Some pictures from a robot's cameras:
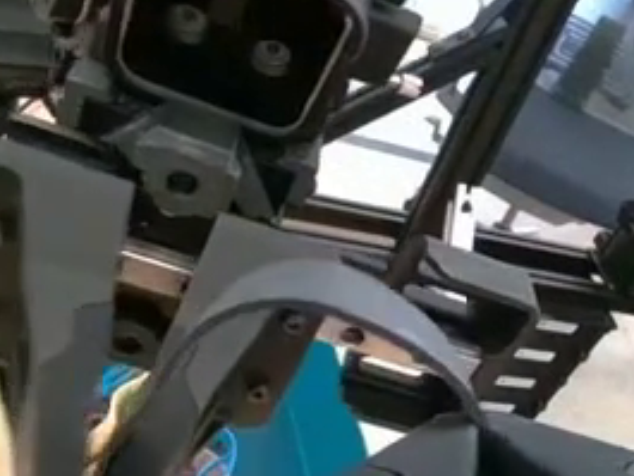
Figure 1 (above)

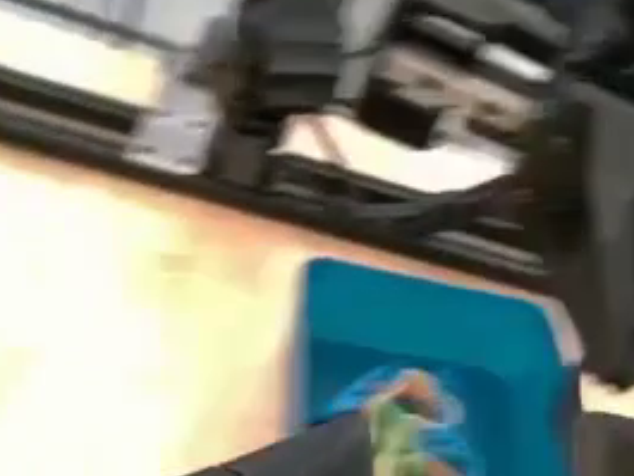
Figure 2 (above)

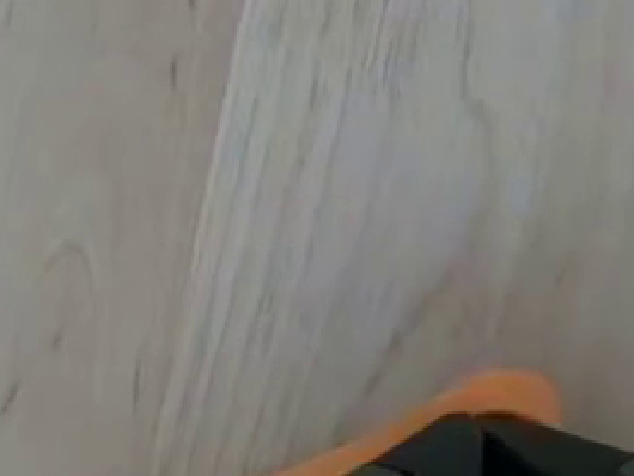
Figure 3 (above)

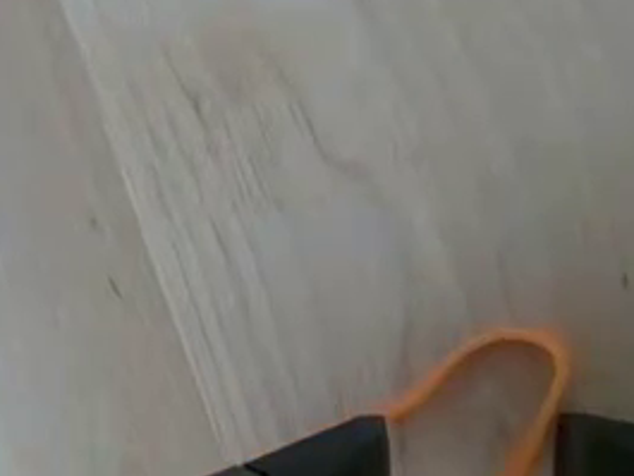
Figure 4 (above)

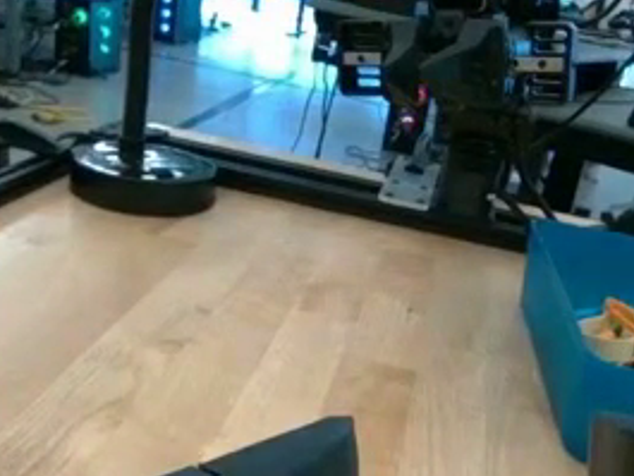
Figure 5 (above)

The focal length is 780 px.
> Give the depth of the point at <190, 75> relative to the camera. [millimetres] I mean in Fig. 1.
179
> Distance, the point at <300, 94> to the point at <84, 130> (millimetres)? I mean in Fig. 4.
36
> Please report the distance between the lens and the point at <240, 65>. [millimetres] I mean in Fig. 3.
114
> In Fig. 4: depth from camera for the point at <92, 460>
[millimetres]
126
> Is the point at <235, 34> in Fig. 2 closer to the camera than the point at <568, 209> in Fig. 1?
Yes.
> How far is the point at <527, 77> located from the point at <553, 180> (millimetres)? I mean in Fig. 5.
727
